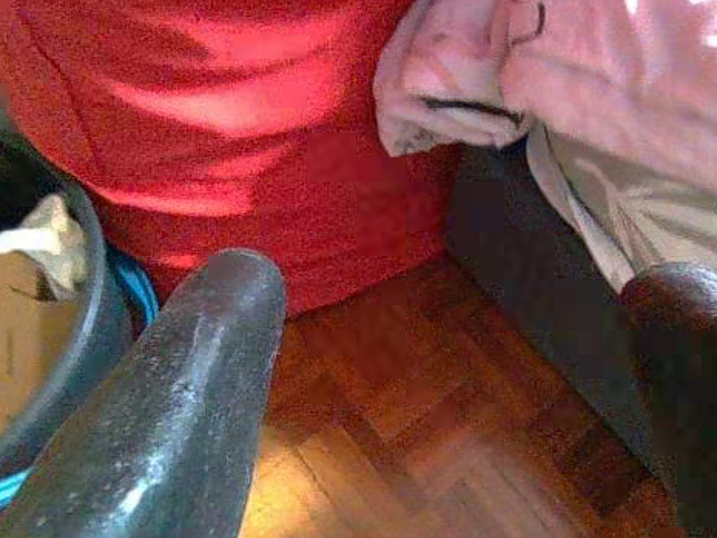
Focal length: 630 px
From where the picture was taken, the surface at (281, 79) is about 44.8 cm away.
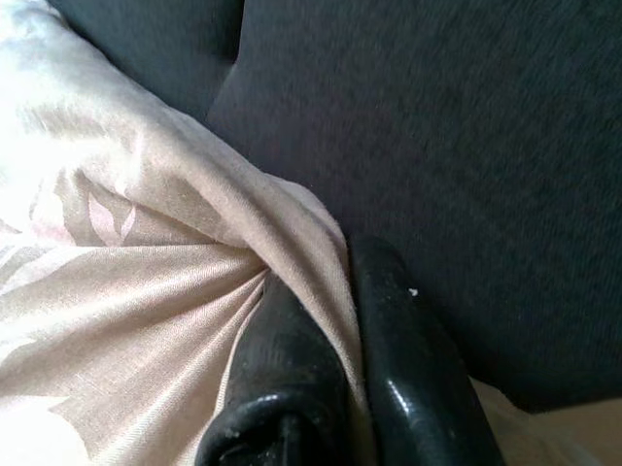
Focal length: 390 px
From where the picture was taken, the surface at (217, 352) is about 8.9 cm away.
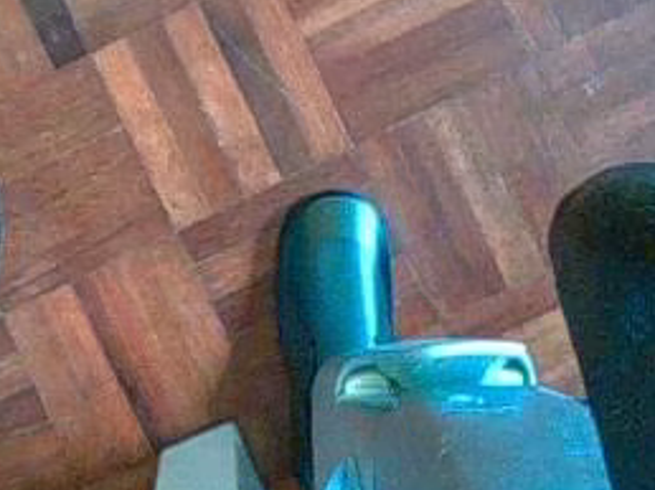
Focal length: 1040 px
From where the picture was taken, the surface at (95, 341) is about 67.6 cm away.
